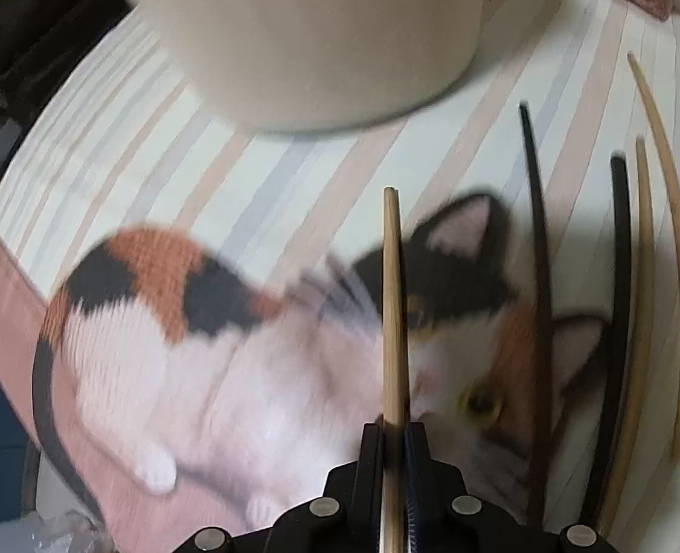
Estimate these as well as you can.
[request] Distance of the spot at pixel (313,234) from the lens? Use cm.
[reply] 14.8
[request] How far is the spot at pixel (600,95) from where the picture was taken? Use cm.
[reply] 14.6
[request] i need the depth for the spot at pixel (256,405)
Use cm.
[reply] 13.2
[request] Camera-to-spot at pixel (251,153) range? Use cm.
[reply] 16.7
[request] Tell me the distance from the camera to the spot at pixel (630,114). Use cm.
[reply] 13.9
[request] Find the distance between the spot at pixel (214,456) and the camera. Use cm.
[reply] 12.9
